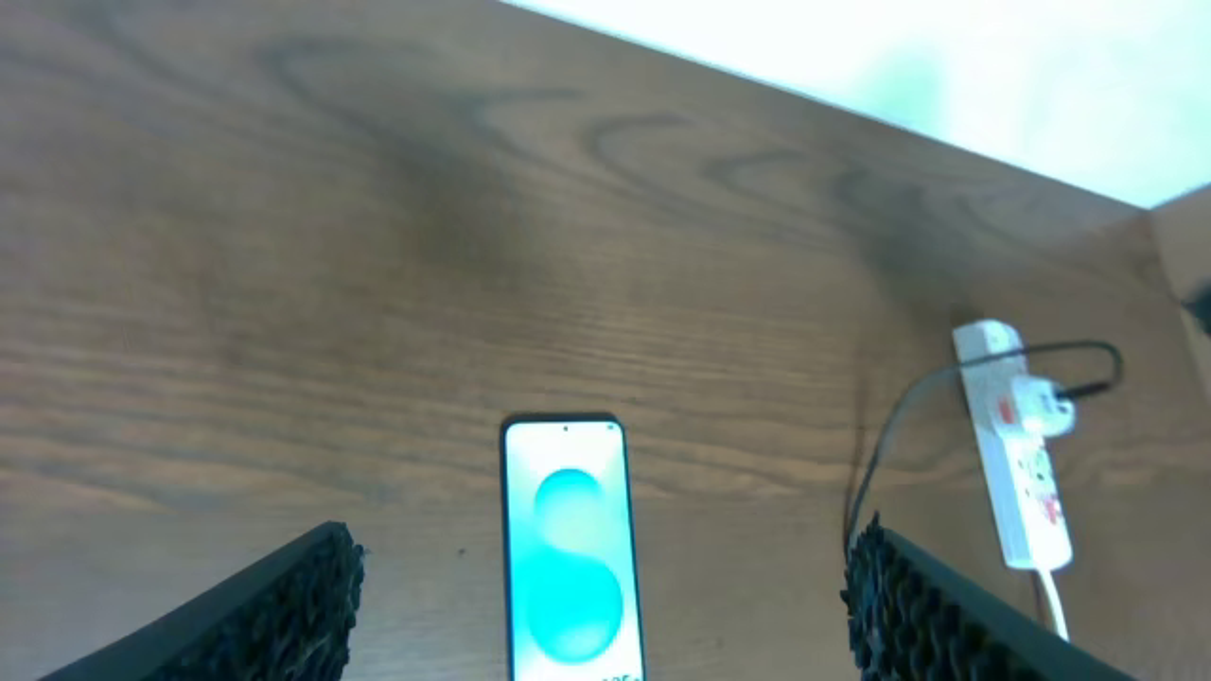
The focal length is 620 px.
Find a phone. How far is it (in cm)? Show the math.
Location: (564, 488)
Endpoints: (506, 551), (632, 545)
Apparent size = sqrt((632 - 506)^2 + (551 - 545)^2) = 126 px
Physical size ≈ 7.3 cm
Depth = focal length * physical size / apparent size = 620 * 7.3 / 126 = 35.9 cm
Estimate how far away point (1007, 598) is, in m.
0.49
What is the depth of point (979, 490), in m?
0.51
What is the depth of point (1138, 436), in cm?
64.0
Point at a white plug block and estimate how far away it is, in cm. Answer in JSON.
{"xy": [1015, 415], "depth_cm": 47.7}
